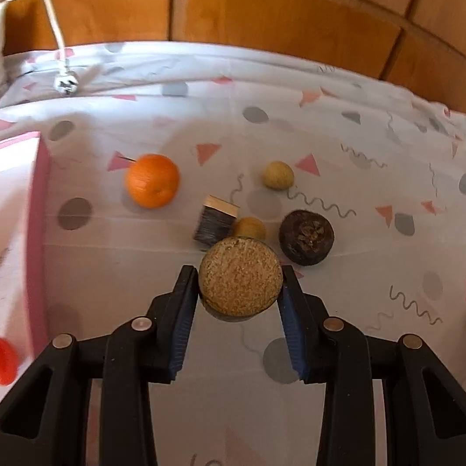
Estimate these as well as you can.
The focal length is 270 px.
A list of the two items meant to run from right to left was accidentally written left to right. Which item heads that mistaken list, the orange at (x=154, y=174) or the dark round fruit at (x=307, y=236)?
the orange
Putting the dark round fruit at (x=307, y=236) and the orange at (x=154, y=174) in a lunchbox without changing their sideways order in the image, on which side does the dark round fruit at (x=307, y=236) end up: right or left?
right
